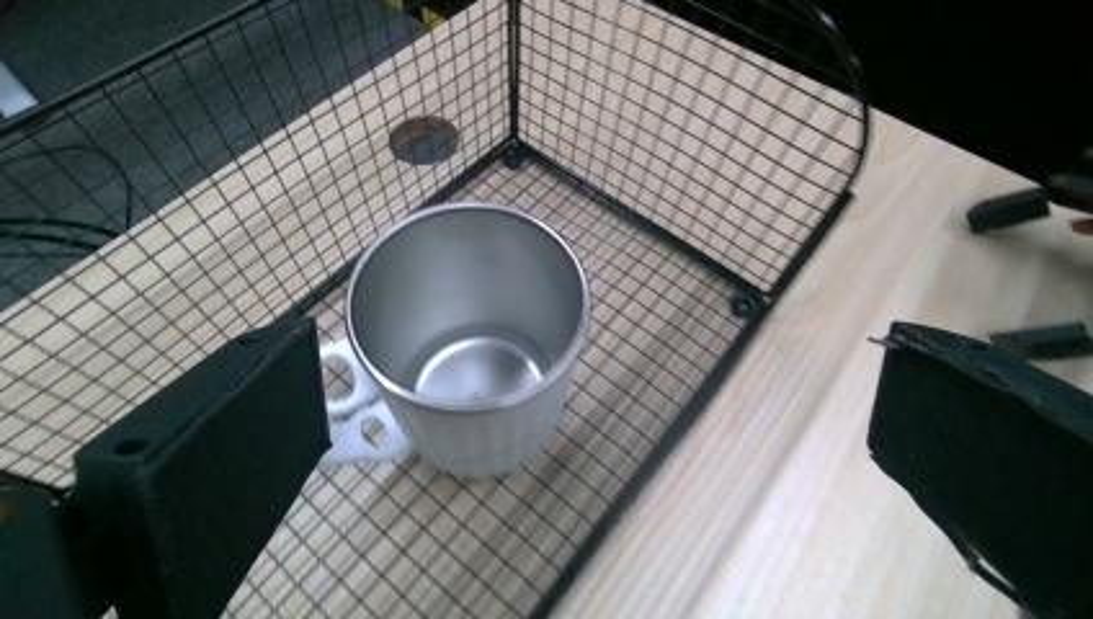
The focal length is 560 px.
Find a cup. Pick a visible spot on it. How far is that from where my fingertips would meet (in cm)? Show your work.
Where the fingertips would meet: pixel (594, 346), depth ≈ 11.4 cm
Cup: pixel (467, 300), depth ≈ 28.4 cm
Ahead = object depth − fingertip depth = 28.4 − 11.4 = 17.0 cm
Right of the fingertips ≈ -5.0 cm
Down from the fingertips ≈ -1.2 cm
Straight-line distance = √(ahead² + right² + down²) = √(17.0² + (-5.0)² + (-1.2)²) = 17.8 cm
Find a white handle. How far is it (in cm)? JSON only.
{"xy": [362, 406], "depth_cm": 29.1}
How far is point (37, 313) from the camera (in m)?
0.315
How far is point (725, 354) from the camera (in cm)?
30.6
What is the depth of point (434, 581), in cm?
25.2
